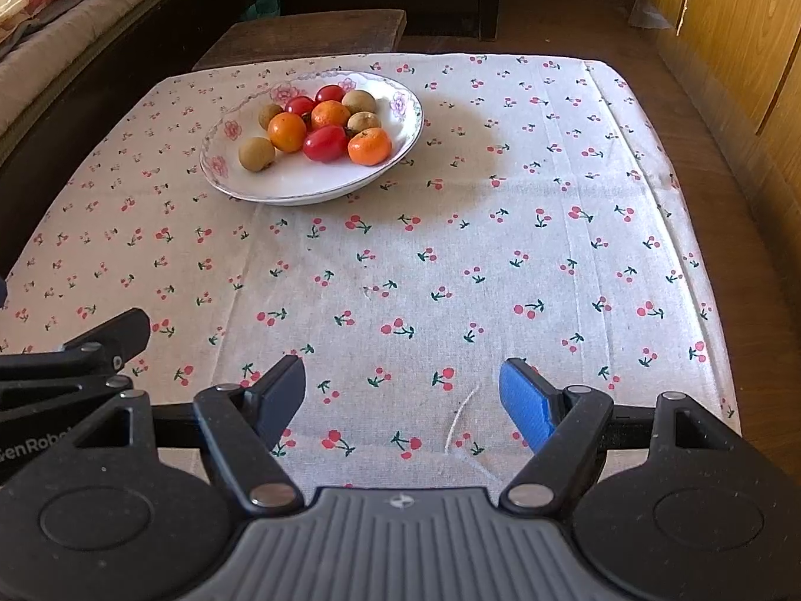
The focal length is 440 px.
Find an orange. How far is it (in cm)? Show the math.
Position in the image: (368, 147)
Opposite edges: (350, 158), (388, 137)
Span in pixels = √((388 − 350)² + (158 − 137)²) = 43 px
Real span ≈ 3.3 cm
Distance from the camera = focal length × real span / span in pixels = 440 × 3.3 / 43 = 33.8 cm
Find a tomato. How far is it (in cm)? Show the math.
Position in the image: (326, 145)
Opposite edges: (304, 153), (346, 136)
Span in pixels = √((346 − 304)² + (153 − 136)²) = 45 px
Real span ≈ 3.5 cm
Distance from the camera = focal length × real span / span in pixels = 440 × 3.5 / 45 = 34.2 cm
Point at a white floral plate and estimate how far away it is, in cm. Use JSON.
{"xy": [294, 179], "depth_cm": 34.1}
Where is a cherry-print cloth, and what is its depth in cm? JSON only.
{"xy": [532, 227], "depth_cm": 30.0}
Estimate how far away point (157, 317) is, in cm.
27.6
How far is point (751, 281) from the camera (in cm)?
55.8
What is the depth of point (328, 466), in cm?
21.3
